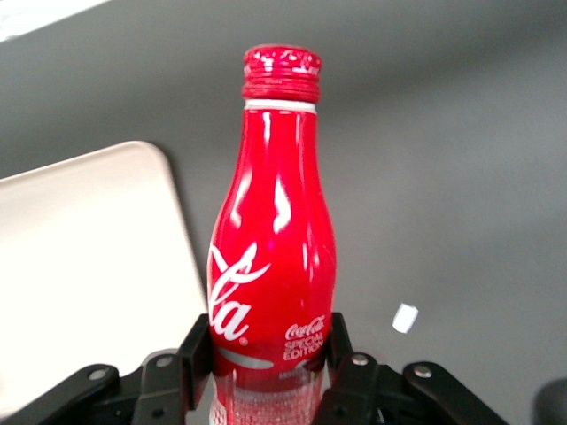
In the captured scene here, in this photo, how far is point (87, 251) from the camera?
391 mm

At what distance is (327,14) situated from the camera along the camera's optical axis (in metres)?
0.360

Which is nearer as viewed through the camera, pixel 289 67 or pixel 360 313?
pixel 289 67

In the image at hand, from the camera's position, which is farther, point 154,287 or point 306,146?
point 154,287

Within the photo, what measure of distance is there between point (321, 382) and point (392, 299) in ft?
0.850

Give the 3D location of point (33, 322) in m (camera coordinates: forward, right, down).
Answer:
(0.400, -0.301, 0.130)

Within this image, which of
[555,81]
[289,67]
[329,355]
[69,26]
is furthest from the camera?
[69,26]

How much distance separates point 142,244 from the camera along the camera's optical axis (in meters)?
0.387

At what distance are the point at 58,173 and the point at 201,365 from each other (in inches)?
14.35

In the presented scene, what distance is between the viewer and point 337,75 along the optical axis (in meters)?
0.362

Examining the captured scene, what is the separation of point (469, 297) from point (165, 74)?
411 mm

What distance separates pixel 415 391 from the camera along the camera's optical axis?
3.68 inches

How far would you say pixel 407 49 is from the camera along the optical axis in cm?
35.5

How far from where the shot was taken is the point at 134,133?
38.3cm

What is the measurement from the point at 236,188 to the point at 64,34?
0.405 m

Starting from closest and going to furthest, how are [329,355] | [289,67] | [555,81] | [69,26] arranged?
[289,67] → [329,355] → [555,81] → [69,26]

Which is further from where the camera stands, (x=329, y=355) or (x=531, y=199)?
(x=531, y=199)

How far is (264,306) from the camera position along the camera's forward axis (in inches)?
4.39

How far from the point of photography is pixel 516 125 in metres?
0.351

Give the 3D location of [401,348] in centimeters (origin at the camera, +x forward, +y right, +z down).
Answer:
(37.3, 12.6, 14.9)

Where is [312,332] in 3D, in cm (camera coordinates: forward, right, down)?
(12.0, 0.9, 4.2)

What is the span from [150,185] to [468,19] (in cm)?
38.2

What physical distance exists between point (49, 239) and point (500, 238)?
1.650ft
